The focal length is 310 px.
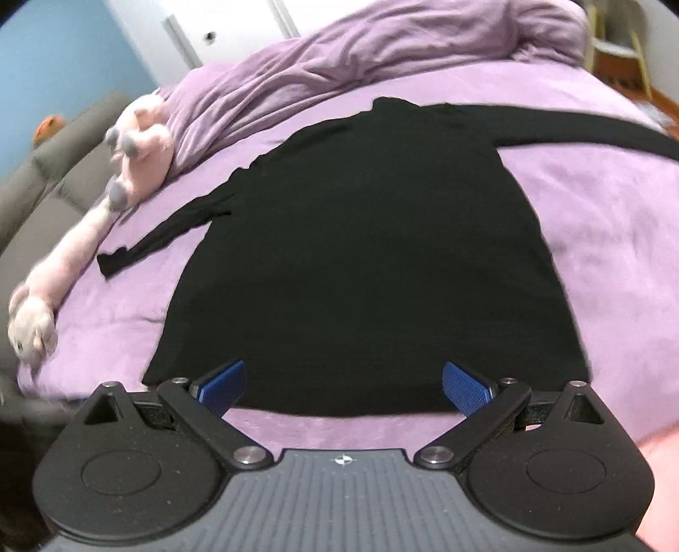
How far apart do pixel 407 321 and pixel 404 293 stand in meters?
0.03

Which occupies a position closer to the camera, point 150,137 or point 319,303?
point 319,303

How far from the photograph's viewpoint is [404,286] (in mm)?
277

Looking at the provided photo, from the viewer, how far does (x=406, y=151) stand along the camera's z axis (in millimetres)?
398

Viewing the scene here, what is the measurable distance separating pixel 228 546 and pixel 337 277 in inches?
11.20

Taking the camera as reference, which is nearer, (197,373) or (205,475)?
(205,475)

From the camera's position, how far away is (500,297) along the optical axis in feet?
0.76

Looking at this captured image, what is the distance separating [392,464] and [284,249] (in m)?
0.33

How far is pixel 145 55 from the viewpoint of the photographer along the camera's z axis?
1.72m

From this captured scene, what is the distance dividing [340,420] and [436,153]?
0.33 metres

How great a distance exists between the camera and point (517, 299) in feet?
0.73

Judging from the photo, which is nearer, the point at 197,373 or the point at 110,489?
the point at 110,489

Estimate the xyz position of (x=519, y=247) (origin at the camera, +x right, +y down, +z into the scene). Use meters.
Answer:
(0.152, -0.034, 0.241)

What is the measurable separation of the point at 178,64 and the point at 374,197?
2650 mm

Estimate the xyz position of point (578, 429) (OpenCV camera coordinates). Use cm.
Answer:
(5.6, 3.3, 5.4)

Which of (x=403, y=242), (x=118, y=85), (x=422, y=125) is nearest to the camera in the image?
(x=403, y=242)

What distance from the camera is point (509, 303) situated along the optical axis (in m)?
0.23

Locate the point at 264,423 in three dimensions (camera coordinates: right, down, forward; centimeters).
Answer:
(-7.1, 12.4, 26.5)

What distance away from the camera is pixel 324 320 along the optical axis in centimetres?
29.1

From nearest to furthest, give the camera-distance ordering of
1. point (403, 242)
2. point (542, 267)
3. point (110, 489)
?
1. point (110, 489)
2. point (542, 267)
3. point (403, 242)

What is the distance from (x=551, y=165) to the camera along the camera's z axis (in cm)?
28.0

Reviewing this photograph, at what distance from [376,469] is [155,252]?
0.65 m

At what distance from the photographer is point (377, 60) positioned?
65.6 centimetres
